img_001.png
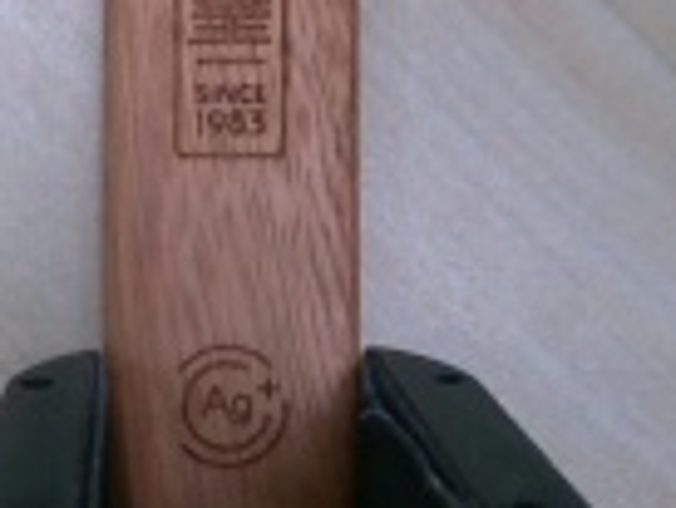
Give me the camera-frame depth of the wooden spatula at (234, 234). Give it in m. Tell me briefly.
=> 0.088 m from the camera.
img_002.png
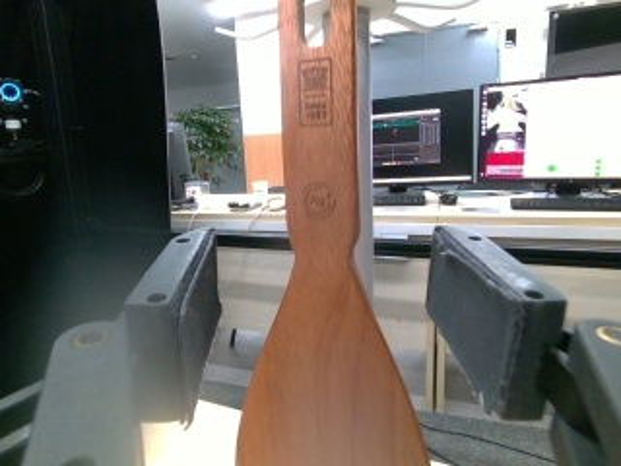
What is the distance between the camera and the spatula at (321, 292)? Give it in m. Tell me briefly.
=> Roughly 0.144 m from the viewpoint.
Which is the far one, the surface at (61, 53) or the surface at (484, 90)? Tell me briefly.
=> The surface at (484, 90), I'd say.
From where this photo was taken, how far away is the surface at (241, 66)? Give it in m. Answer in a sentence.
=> The depth is 4.702 m.
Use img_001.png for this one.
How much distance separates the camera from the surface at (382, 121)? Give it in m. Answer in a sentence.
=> It's about 0.116 m away.
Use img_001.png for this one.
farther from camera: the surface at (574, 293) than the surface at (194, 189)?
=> Yep.
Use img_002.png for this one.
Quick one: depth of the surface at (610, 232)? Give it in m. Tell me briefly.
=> Close to 1.210 m.
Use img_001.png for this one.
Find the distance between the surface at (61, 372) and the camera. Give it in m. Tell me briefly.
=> About 0.088 m from the camera.
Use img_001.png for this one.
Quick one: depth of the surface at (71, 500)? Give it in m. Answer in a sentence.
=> It's about 0.070 m away.
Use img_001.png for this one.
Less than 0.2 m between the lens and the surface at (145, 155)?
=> Yep.
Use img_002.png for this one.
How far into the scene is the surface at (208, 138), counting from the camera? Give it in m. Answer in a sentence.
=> It's roughly 5.048 m from the lens.
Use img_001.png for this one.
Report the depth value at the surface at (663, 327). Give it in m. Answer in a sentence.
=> It's roughly 0.118 m from the lens.
